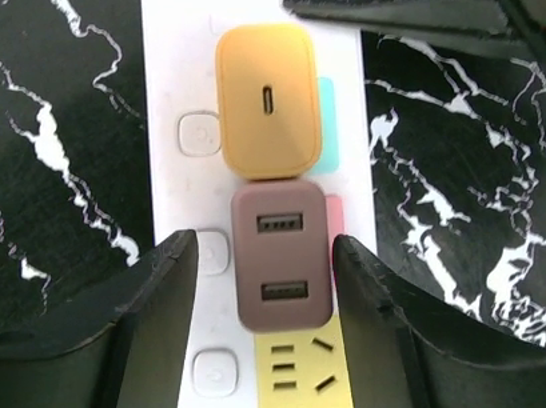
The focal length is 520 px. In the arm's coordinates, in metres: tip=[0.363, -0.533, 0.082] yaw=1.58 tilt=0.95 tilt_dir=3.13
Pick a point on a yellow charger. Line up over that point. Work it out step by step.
Yellow charger: pixel (267, 92)
Going straight down, the gripper lands at: (265, 250)
Offset right in the picture ≈ -0.001 m
Offset up in the picture ≈ 0.043 m
Picture right, in the arm's axes = (cos(yaw), sin(yaw)) = (cos(1.58), sin(1.58)) = (-0.009, 1.000)
Picture up, in the arm's axes = (-sin(yaw), cos(yaw)) = (-1.000, -0.009)
Move = offset right · picture right + offset up · picture up = -0.001 · (-0.009, 1.000) + 0.043 · (-1.000, -0.009) = (-0.043, -0.001) m
Target = tip + move = (0.363, -0.533) + (-0.043, -0.001) = (0.320, -0.534) m
Distance to move = √((-0.043)² + (-0.001)²) = 0.043 m
Lined up already (within 0.02 m)? 0.043 ≥ 0.02, so no
